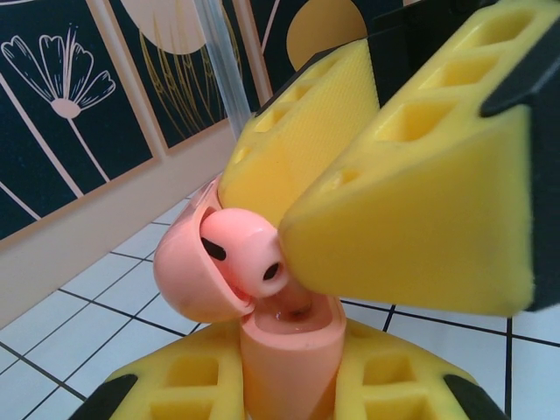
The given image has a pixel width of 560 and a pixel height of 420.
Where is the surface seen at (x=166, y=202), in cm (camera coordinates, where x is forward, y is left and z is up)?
(72.0, 23.2, 2.0)

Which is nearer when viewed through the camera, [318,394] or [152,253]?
[318,394]

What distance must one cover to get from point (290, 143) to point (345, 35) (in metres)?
0.68

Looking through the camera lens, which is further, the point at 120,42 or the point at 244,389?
the point at 120,42

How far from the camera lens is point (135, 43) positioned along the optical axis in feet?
2.11

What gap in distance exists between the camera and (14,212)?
496mm

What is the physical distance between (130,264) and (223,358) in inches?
21.52

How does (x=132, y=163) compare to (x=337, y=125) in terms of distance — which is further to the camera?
(x=132, y=163)

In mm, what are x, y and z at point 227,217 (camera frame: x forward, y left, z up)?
(65, 9, -1)

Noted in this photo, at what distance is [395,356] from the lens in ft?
0.23

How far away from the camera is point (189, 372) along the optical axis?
68 mm

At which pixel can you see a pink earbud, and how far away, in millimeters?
(244,254), 60 millimeters

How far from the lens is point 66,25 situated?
1.780 feet

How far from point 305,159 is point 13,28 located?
23.70 inches

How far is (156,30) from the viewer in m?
0.68

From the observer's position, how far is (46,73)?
1.713 ft

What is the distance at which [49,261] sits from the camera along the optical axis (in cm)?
53.7

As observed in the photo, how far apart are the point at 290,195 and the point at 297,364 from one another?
0.04 metres
